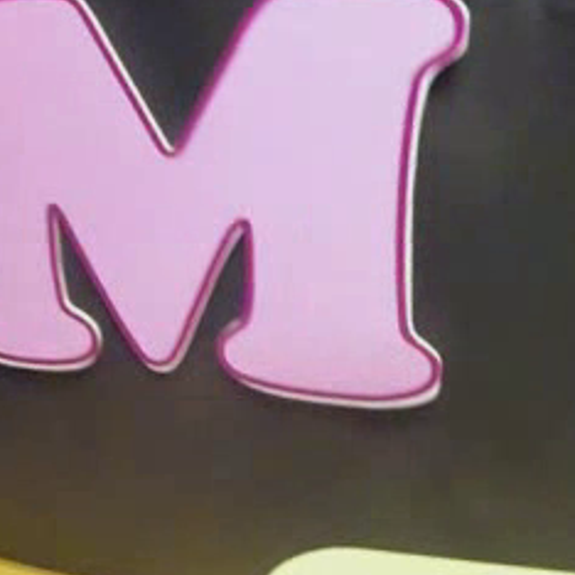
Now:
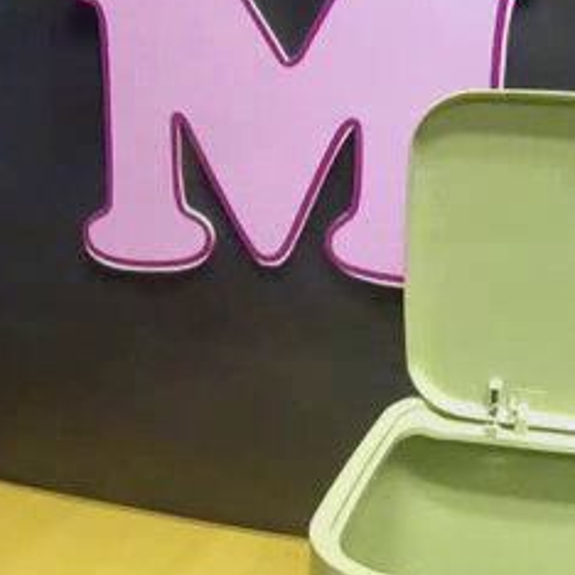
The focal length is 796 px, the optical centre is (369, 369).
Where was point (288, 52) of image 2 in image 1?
[169, 140]
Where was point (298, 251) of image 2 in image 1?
[189, 358]
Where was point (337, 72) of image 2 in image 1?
[224, 165]
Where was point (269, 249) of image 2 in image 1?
[158, 354]
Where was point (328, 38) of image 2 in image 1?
[213, 124]
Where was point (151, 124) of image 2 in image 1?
[25, 214]
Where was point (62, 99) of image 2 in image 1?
out of view
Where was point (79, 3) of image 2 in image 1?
out of view
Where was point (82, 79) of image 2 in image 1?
out of view
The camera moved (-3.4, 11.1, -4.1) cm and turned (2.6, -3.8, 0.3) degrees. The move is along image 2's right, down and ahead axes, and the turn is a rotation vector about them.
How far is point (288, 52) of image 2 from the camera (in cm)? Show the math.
In image 1: (169, 140)
Lens distortion: too large to triangulate
Estimated depth ≈ 51.1 cm
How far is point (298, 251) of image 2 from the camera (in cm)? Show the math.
In image 1: (189, 358)
Lens distortion: too large to triangulate
Estimated depth ≈ 58.4 cm
